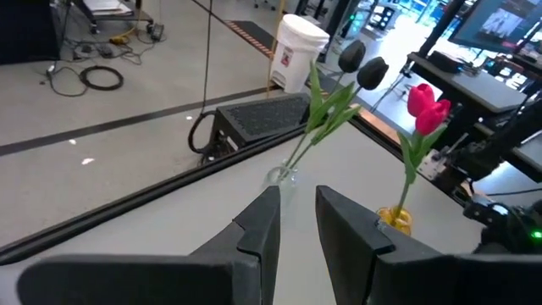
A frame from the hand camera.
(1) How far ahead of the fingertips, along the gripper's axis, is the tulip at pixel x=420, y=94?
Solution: 27.4 cm.
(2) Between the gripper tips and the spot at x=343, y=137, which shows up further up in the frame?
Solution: The spot at x=343, y=137.
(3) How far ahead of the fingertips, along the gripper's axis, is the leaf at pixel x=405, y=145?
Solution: 28.0 cm.
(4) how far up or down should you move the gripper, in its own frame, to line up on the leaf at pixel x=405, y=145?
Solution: Down: 6.6 cm.
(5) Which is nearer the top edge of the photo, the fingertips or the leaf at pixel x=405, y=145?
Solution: The leaf at pixel x=405, y=145.
